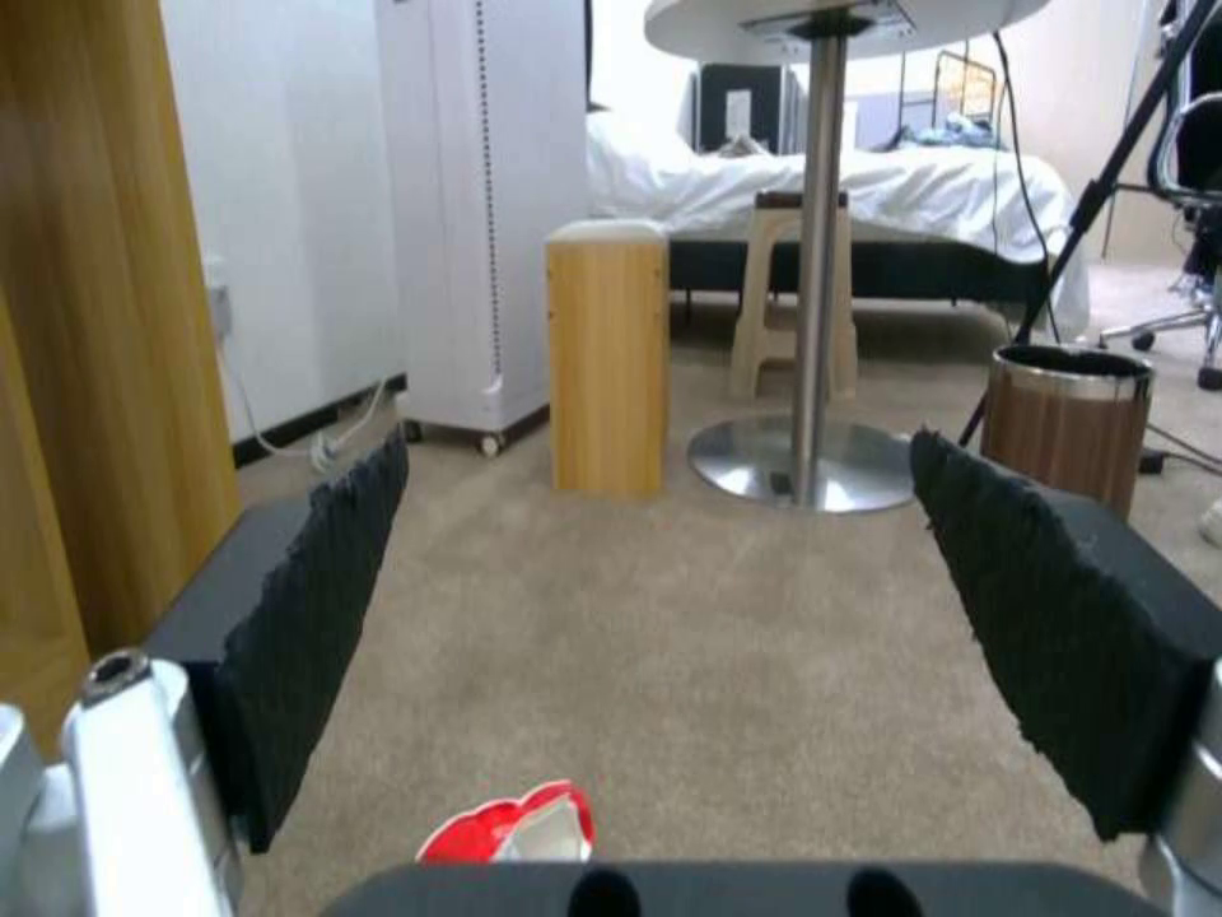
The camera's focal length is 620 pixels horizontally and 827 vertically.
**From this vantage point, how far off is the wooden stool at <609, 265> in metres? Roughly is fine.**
1.2

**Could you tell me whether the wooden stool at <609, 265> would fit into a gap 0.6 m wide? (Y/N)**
Y.

